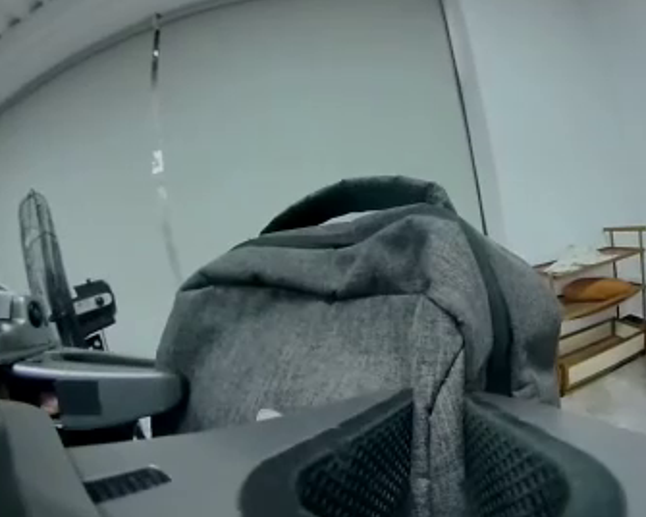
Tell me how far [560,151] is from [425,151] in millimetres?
906

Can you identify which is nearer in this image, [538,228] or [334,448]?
[334,448]

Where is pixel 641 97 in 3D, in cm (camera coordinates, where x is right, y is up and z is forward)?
(206.6, 116.5, 104.1)

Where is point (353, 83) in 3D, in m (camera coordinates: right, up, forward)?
(0.131, 1.091, 1.698)

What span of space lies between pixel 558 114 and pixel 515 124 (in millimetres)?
376

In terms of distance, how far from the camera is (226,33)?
1.75 m

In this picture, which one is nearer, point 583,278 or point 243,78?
point 583,278

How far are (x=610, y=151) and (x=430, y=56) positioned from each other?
58.59 inches

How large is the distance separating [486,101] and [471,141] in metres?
0.31

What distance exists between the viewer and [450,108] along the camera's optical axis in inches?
65.12

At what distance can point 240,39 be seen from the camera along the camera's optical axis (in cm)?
174.0

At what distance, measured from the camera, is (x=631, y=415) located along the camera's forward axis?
0.83 metres

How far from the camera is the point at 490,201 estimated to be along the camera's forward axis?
5.124 ft

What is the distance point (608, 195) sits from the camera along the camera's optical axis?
1352 millimetres

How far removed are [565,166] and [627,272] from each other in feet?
3.19

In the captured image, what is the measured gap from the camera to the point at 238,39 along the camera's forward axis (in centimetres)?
174.0

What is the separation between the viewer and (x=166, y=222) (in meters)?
1.89

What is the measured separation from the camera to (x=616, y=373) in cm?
114.1

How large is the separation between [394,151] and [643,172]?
1.86 meters

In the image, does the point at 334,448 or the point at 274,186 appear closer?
the point at 334,448

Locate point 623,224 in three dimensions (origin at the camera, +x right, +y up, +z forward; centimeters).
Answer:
(211.6, 23.8, 135.5)
